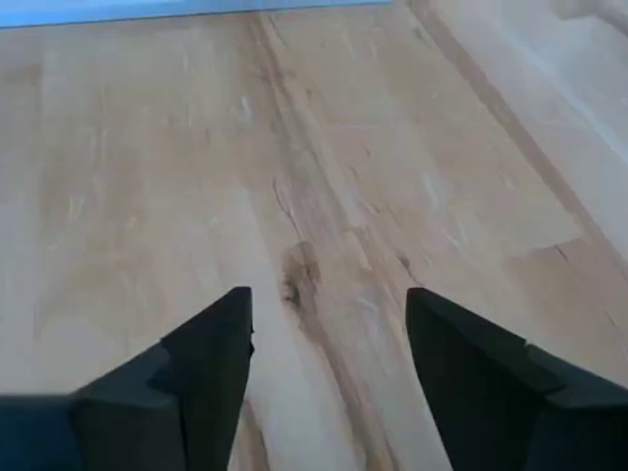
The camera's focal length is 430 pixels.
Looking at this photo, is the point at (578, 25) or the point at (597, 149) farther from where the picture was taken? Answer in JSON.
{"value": "point at (578, 25)"}

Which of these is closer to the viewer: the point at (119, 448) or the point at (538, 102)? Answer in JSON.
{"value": "point at (119, 448)"}

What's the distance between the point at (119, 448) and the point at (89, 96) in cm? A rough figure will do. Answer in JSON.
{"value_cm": 21}

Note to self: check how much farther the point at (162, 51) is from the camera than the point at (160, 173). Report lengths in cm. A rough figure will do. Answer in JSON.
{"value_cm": 4}

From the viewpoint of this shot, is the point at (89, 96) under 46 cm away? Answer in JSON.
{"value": true}

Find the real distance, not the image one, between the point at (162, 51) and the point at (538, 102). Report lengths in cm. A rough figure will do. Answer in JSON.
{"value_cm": 20}

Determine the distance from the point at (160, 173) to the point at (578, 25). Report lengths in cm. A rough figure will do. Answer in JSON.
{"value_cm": 26}

